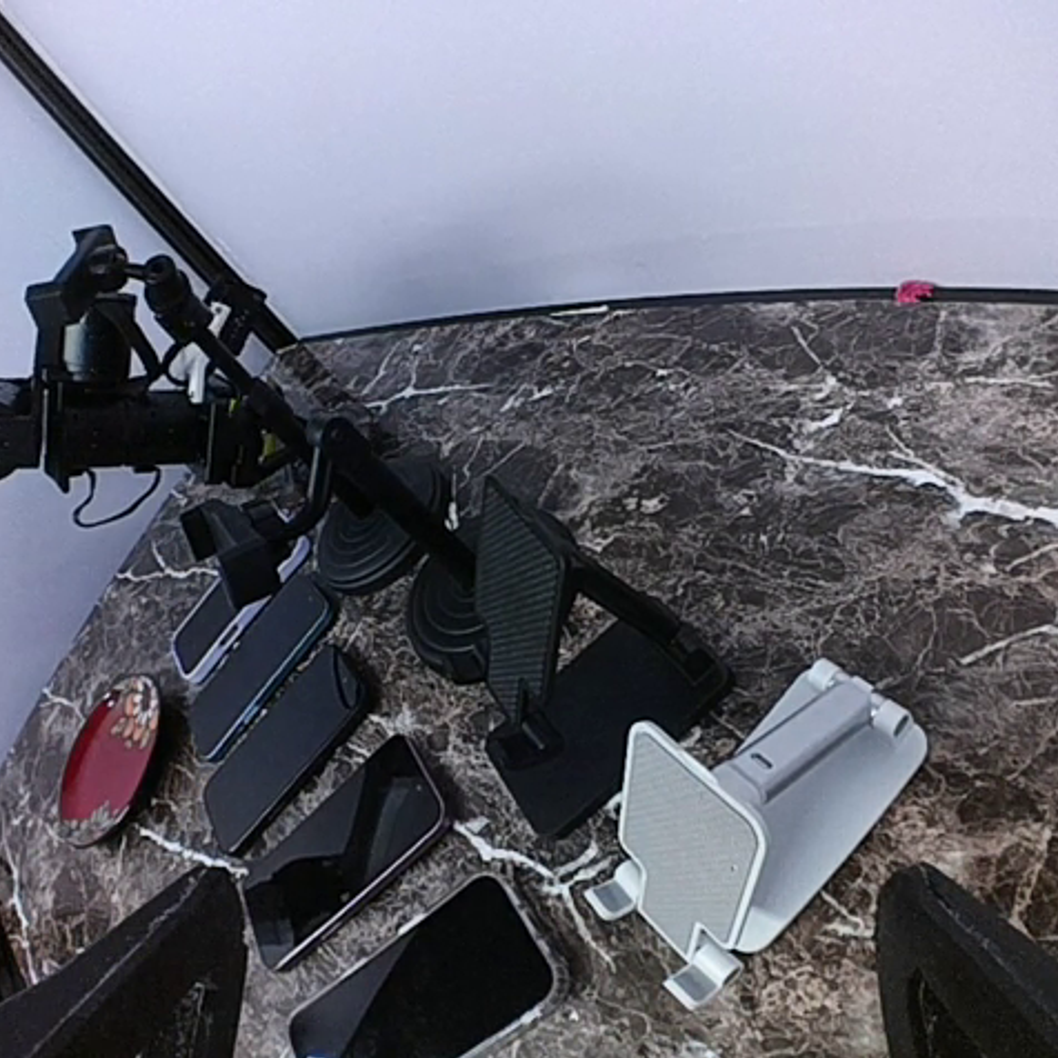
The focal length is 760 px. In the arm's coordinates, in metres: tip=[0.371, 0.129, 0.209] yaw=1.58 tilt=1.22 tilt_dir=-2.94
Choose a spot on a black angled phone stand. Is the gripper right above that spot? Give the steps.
Black angled phone stand: at (556, 750)
Where the gripper would land: (823, 1008)
Error right in the picture: about -0.081 m
Error up in the picture: about 0.106 m
Picture right, in the arm's axes = (cos(yaw), sin(yaw)) = (cos(1.58), sin(1.58)) = (-0.009, 1.000)
Picture up, in the arm's axes = (-sin(yaw), cos(yaw)) = (-1.000, -0.009)
Move = error right * picture right + error up * picture up = -0.081 * (-0.009, 1.000) + 0.106 * (-1.000, -0.009) = (-0.105, -0.082) m
Goal = tip + move = (0.371, 0.129) + (-0.105, -0.082) = (0.266, 0.047) m
Length of the move = sqrt((-0.105)^2 + (-0.082)^2) = 0.133 m
Lined up (within 0.02 m)? 0.133 >= 0.02, so no
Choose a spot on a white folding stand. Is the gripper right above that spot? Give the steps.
White folding stand: at (734, 845)
Where the gripper would land: (823, 1008)
Error right in the picture: about -0.009 m
Error up in the picture: about 0.048 m
Picture right, in the arm's axes = (cos(yaw), sin(yaw)) = (cos(1.58), sin(1.58)) = (-0.009, 1.000)
Picture up, in the arm's axes = (-sin(yaw), cos(yaw)) = (-1.000, -0.009)
Move = error right * picture right + error up * picture up = -0.009 * (-0.009, 1.000) + 0.048 * (-1.000, -0.009) = (-0.048, -0.009) m
Goal = tip + move = (0.371, 0.129) + (-0.048, -0.009) = (0.323, 0.120) m
Length of the move = sqrt((-0.048)^2 + (-0.009)^2) = 0.049 m
Lined up (within 0.02 m)? 0.049 >= 0.02, so no
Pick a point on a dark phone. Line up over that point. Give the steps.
Dark phone: at (372, 827)
Where the gripper would land: (823, 1008)
Error right in the picture: about -0.217 m
Error up in the picture: about 0.108 m
Picture right, in the arm's axes = (cos(yaw), sin(yaw)) = (cos(1.58), sin(1.58)) = (-0.009, 1.000)
Picture up, in the arm's axes = (-sin(yaw), cos(yaw)) = (-1.000, -0.009)
Move = error right * picture right + error up * picture up = -0.217 * (-0.009, 1.000) + 0.108 * (-1.000, -0.009) = (-0.106, -0.218) m
Goal = tip + move = (0.371, 0.129) + (-0.106, -0.218) = (0.265, -0.089) m
Length of the move = sqrt((-0.106)^2 + (-0.218)^2) = 0.242 m
Lined up before moving (within 0.02 m)? 0.242 >= 0.02, so no
